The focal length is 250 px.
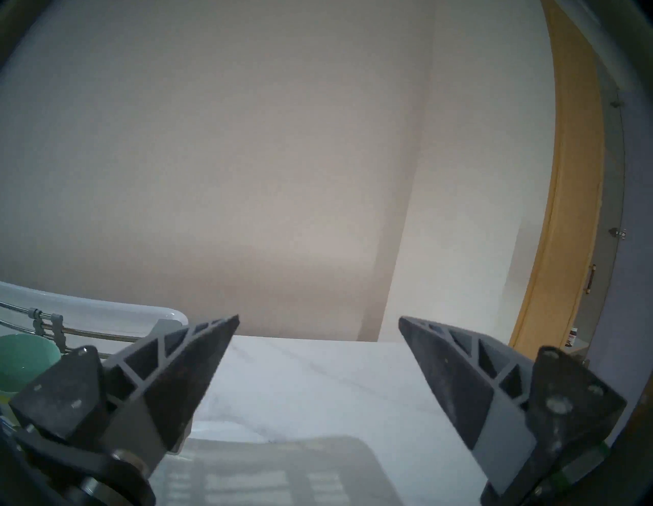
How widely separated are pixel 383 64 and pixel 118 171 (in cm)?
112.1

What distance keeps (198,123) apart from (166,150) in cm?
15.1

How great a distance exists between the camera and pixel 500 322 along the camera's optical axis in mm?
667

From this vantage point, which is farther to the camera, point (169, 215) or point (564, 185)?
point (169, 215)

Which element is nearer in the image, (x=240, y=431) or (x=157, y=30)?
(x=240, y=431)

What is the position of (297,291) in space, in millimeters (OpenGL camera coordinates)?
(-107, -178, -1057)

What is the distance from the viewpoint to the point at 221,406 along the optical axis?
467 millimetres

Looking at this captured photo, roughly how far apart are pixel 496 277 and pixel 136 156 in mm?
1248

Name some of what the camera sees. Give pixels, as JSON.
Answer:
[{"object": "bowl", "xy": [23, 361]}]

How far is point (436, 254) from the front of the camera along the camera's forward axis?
0.918 metres

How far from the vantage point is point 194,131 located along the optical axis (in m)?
0.831

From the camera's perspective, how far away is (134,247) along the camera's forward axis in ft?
2.809

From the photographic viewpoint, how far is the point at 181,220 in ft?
2.898

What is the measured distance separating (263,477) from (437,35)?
1.622m

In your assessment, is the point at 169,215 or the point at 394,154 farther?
the point at 394,154

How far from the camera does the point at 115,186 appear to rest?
79.6 cm

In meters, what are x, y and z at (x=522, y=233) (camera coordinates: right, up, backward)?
(0.554, 0.045, -0.622)

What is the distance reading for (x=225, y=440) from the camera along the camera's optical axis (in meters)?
0.386
